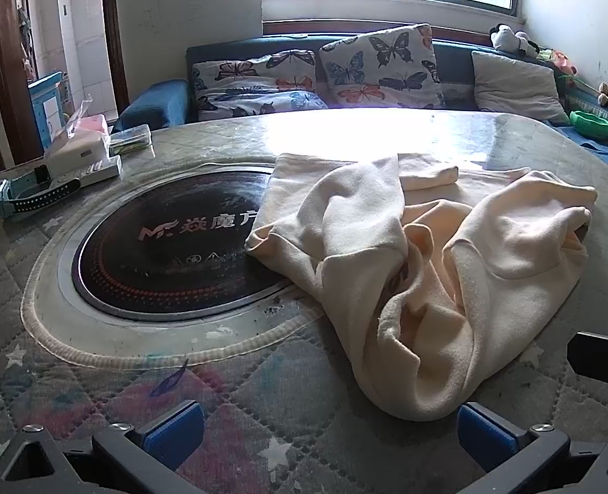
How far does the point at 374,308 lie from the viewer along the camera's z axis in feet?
0.640

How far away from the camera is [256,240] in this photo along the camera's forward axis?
11.94 inches

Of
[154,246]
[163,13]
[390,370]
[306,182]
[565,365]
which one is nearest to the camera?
[390,370]

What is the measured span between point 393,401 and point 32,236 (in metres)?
0.419

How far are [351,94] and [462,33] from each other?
1.254m

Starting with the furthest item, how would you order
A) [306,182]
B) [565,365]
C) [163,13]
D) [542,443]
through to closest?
[163,13]
[306,182]
[565,365]
[542,443]

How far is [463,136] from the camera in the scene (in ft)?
1.839

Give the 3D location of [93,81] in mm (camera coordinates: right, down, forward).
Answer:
(-2309, -1907, 3655)

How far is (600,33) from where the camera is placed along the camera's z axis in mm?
1791

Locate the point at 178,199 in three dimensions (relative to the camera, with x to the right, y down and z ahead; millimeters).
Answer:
(-135, -54, 411)

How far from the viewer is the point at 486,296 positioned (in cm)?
19.9

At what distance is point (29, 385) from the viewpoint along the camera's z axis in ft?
0.679

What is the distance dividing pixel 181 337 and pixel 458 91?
2306 mm

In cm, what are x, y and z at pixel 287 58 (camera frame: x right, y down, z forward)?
(-9.7, -97.3, 186.4)

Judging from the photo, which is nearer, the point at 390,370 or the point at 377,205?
the point at 390,370

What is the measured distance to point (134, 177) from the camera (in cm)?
47.3

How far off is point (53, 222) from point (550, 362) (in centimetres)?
49.5

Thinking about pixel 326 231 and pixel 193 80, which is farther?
pixel 193 80

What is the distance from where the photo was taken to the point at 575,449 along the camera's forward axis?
0.070 metres

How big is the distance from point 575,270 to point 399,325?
162 millimetres

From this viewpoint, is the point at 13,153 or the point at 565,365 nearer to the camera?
the point at 565,365

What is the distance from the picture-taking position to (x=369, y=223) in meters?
0.258

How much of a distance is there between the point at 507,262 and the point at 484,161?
287 mm
